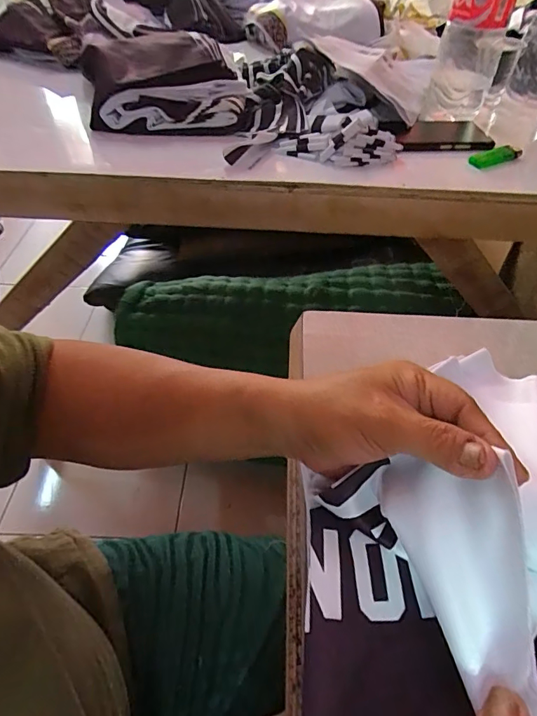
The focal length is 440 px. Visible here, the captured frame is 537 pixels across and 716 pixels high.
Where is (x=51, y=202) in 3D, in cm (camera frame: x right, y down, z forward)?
(-27.0, -19.7, 53.0)

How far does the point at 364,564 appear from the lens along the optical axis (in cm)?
28.1

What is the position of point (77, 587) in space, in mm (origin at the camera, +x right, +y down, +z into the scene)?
(-174, 203, 431)

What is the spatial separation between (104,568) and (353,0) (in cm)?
106.0

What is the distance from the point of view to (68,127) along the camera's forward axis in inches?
33.07

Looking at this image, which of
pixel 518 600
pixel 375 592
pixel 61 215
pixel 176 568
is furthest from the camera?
pixel 61 215

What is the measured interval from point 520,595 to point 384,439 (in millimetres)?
93

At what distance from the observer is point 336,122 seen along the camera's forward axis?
21.80 inches

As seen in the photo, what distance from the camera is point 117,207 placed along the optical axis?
53.6cm

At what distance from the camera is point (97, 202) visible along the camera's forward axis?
523mm

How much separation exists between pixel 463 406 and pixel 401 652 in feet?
0.455

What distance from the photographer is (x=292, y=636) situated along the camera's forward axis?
0.314m

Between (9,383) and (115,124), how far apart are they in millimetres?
429

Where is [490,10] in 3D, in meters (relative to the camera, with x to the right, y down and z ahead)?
(0.292, -0.458, 0.516)

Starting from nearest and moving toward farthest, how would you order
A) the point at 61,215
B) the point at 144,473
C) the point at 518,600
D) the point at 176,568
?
the point at 518,600 < the point at 176,568 < the point at 61,215 < the point at 144,473

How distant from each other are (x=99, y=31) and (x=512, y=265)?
1.080 m

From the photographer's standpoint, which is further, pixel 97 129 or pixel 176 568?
pixel 97 129

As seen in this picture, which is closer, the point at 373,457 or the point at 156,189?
the point at 373,457

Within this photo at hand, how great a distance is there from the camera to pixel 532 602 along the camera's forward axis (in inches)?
10.75

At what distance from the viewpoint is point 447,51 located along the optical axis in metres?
0.592

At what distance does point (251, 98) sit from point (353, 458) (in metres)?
0.547

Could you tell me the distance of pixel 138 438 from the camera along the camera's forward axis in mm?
324

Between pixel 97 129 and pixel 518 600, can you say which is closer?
pixel 518 600
